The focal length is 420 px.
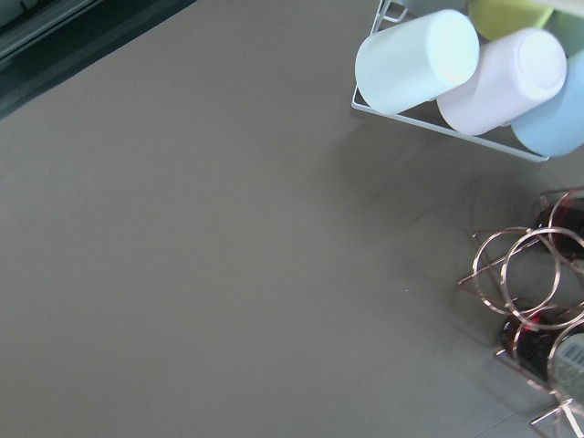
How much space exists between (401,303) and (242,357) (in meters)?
0.18

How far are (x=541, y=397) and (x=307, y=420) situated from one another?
9.87 inches

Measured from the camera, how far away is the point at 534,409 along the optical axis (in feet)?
1.48

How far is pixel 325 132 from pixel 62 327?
0.36 meters

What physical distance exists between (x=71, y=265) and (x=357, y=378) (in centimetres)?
33.3

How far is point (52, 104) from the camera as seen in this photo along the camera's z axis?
0.46m

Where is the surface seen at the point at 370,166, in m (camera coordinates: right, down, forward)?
(0.084, -0.059, 0.452)

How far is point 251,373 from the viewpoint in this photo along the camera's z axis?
458 millimetres

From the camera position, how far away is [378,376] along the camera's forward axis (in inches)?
17.89

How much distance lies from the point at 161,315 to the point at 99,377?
0.319ft

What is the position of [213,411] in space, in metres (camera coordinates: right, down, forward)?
(-0.085, 0.207, 0.461)

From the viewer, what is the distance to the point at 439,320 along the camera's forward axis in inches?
17.79

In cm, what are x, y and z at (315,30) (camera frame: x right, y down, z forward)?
(2.4, -20.3, 45.1)

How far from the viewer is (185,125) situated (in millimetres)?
457

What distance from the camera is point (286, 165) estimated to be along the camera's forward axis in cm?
45.5

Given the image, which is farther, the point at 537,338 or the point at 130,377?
the point at 130,377

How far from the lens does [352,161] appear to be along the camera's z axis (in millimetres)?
453

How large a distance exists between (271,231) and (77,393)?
27.9cm

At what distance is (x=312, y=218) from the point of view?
0.46 m
